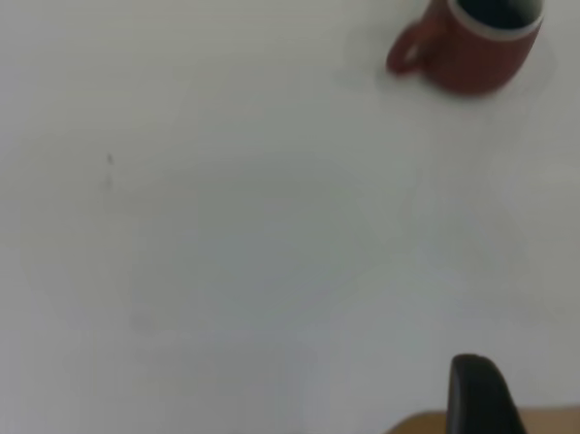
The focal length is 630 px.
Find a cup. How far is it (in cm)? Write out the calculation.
Location: (475, 58)
Opposite edges: (391, 47), (532, 47)
Span in pixels = 532 - 391 = 141 px
Real span ≈ 10.7 cm
Depth = focal length * real span / span in pixels = 630 * 10.7 / 141 = 47.8 cm
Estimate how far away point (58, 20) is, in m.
0.527
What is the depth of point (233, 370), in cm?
45.8
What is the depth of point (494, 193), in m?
0.519
